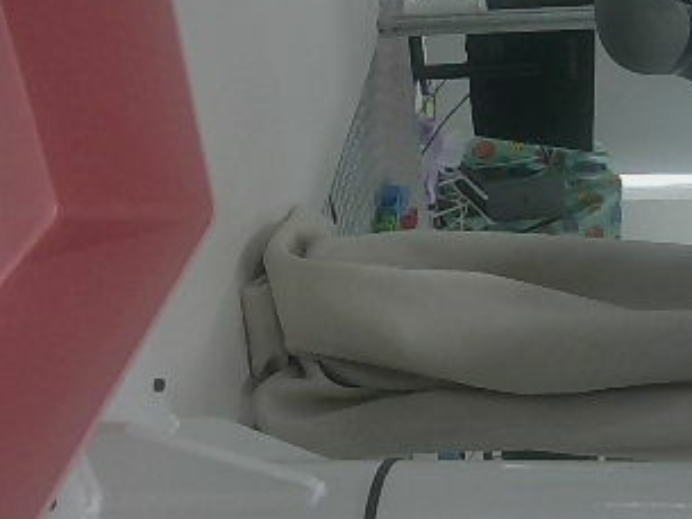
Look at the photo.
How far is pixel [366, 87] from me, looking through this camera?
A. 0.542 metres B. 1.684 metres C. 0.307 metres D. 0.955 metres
B
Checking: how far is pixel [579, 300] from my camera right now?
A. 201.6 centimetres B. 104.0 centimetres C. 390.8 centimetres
B
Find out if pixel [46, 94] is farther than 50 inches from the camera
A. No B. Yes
A
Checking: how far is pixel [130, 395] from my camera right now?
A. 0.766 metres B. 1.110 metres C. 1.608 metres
A
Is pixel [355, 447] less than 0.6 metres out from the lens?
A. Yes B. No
B
